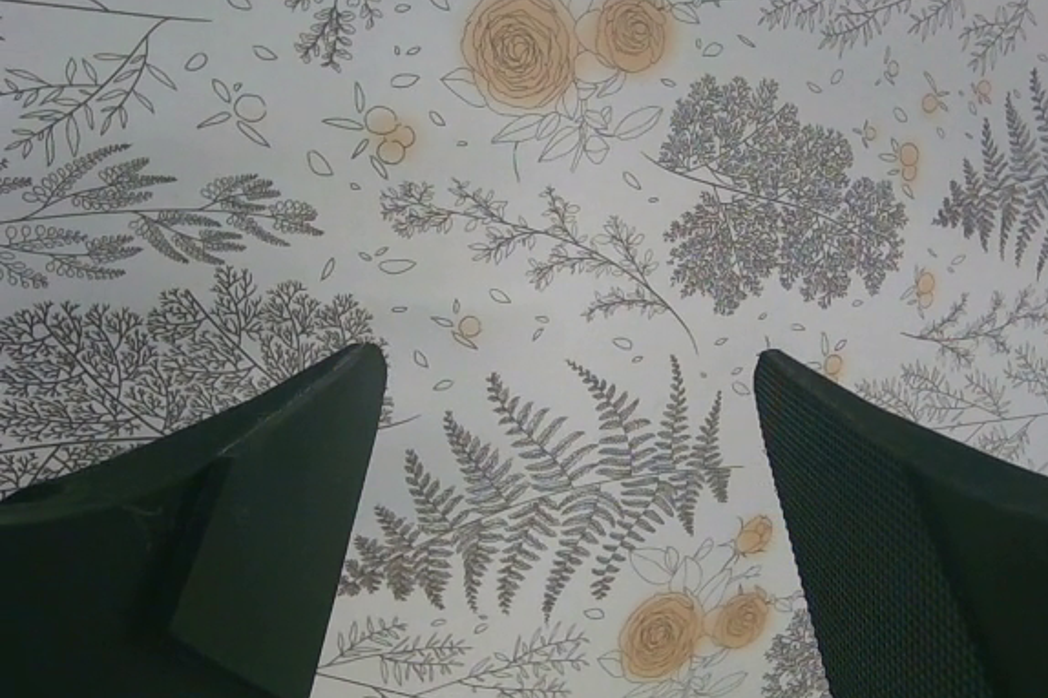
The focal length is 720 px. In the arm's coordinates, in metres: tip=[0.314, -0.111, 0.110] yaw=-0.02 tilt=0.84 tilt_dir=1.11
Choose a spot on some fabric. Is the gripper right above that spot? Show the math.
Fabric: at (581, 121)
Going straight down, the gripper lands at: (443, 292)
Offset right in the image ≈ 0.049 m
Offset up in the image ≈ 0.056 m
Image right, in the arm's axes = (cos(yaw), sin(yaw)) = (cos(-0.02), sin(-0.02)) = (1.000, -0.020)
Image up, in the arm's axes = (-sin(yaw), cos(yaw)) = (0.020, 1.000)
Move = offset right × image right + offset up × image up = 0.049 × (1.000, -0.020) + 0.056 × (0.020, 1.000) = (0.050, 0.055) m
Target = tip + move = (0.314, -0.111) + (0.050, 0.055) = (0.364, -0.056) m
Length of the move = √(0.050² + 0.055²) = 0.074 m
Lined up (within 0.02 m)? 0.074 ≥ 0.02, so no
